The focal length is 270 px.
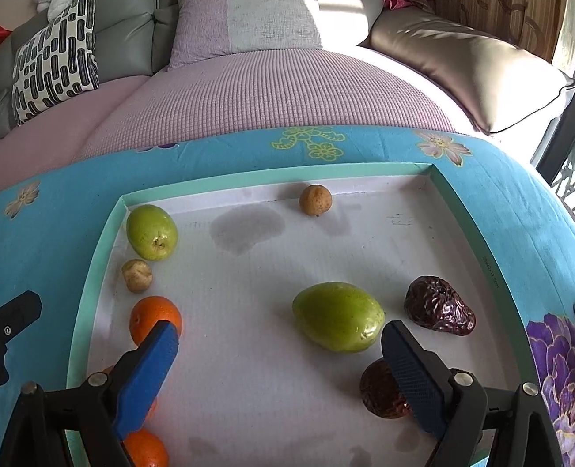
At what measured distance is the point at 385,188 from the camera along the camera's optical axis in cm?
23.7

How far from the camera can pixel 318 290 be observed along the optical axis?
0.147 m

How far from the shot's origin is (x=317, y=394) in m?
0.135

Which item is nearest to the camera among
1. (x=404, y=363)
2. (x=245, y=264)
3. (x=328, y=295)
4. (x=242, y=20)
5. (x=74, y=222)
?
(x=404, y=363)

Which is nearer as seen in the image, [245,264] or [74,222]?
[245,264]

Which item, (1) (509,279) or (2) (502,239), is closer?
(1) (509,279)

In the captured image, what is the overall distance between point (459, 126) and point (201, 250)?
445mm

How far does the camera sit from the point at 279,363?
0.147 m

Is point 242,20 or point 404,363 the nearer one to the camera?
point 404,363

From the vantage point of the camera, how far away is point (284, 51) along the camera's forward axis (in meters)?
0.526

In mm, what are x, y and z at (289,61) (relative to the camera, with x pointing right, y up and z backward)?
(6, 351, -470)

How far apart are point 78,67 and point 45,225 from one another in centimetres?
66.3

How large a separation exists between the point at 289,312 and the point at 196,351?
6.6 centimetres

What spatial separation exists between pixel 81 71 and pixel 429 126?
2.987 feet

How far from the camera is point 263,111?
0.351 metres

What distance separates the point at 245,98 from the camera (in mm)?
367

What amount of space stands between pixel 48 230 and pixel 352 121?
419 millimetres

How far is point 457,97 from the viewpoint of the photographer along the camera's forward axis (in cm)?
40.2

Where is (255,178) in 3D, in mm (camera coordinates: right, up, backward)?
(-26, 45, -219)

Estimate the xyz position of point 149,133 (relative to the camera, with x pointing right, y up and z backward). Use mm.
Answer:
(-206, 154, -349)

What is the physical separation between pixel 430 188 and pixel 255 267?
17.6 centimetres

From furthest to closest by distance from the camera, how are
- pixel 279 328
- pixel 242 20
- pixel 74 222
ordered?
pixel 242 20
pixel 74 222
pixel 279 328

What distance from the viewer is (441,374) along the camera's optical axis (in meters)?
0.067
